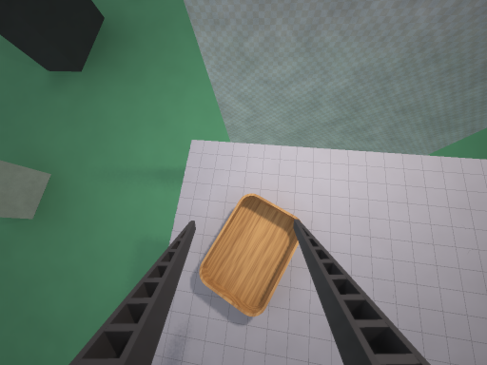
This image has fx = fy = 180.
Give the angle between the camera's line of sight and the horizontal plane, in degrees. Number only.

74

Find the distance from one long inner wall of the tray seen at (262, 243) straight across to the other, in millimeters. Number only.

136

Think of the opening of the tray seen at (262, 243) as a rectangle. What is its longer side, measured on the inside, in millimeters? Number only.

195

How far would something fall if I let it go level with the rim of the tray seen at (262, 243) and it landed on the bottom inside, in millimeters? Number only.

37

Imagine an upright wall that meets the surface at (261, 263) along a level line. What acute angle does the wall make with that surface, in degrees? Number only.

90

